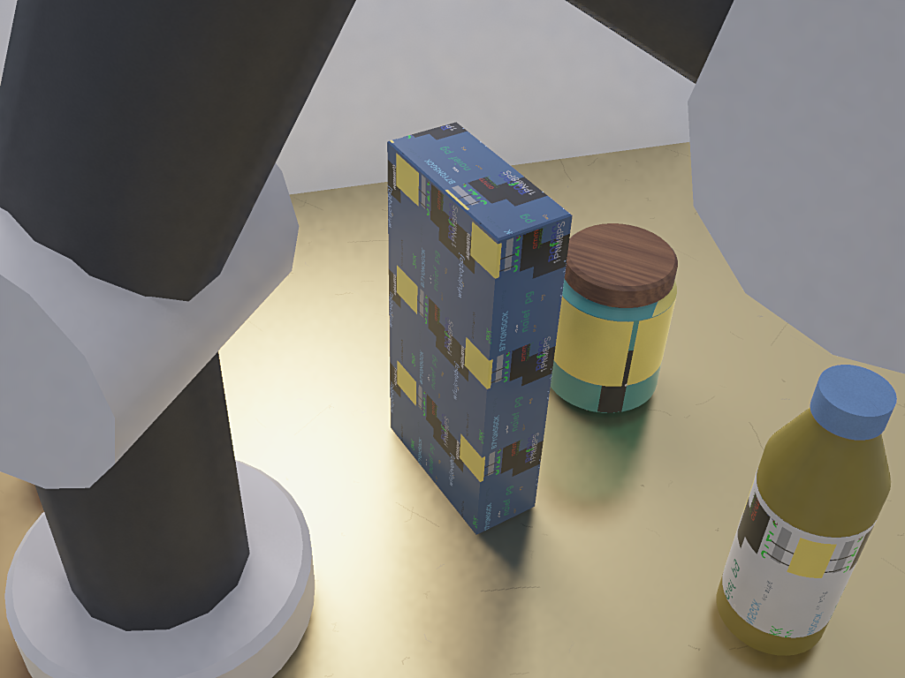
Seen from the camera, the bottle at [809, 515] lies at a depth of 42.1 cm.
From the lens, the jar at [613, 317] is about 54.9 cm away.
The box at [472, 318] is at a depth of 45.1 cm.
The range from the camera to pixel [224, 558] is 44.3 cm.
